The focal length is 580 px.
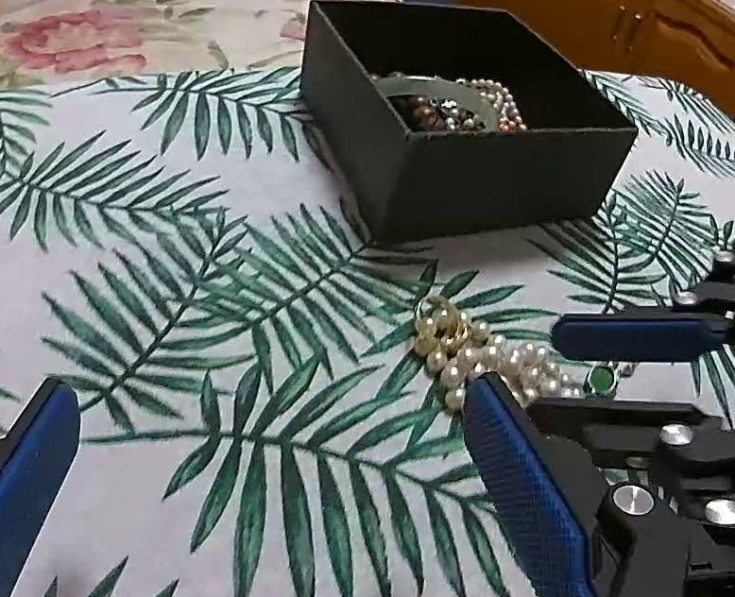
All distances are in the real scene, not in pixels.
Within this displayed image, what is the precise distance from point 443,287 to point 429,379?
4.6 cm

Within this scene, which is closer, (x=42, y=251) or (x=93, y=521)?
(x=93, y=521)

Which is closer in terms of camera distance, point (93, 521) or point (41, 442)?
point (41, 442)

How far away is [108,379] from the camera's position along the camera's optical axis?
0.178 metres

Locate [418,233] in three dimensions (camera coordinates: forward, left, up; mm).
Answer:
(247, -22, 27)

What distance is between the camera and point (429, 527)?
0.170 m

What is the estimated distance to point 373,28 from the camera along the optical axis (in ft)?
0.962

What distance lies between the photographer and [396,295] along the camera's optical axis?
22.9 centimetres

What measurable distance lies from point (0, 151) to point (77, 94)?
0.061 metres

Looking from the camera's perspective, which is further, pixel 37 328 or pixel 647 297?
pixel 647 297

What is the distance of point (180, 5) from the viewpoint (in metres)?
1.029

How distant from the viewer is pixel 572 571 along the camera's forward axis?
2.89 inches

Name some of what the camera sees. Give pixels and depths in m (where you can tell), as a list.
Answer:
- wooden sideboard (634,12): 1.272 m
- black box (464,126)

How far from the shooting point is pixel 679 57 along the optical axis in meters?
1.191

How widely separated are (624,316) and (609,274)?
0.090 metres

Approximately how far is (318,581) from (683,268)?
0.240 m

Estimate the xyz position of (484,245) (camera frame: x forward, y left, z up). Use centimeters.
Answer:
(25.8, -5.3, 2.3)

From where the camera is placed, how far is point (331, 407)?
191mm
